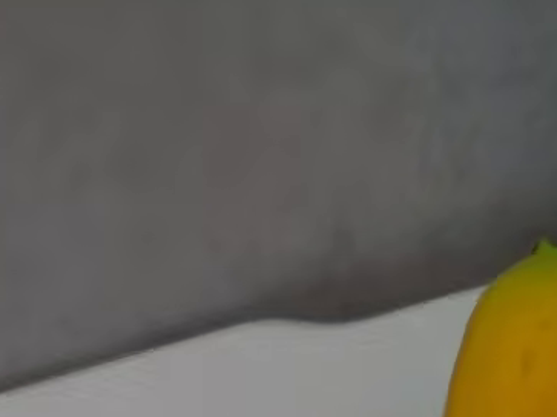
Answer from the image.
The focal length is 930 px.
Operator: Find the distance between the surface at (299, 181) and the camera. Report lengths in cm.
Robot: That's 46.3 cm.
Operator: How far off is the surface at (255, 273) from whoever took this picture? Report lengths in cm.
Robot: Approximately 48.3 cm.
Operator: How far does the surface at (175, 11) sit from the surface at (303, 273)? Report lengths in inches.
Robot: Looks like 6.2 in.
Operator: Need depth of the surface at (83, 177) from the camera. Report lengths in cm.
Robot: 43.7 cm.
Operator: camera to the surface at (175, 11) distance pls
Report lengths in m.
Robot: That's 0.407 m.
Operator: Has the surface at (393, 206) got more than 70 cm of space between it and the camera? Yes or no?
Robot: No.
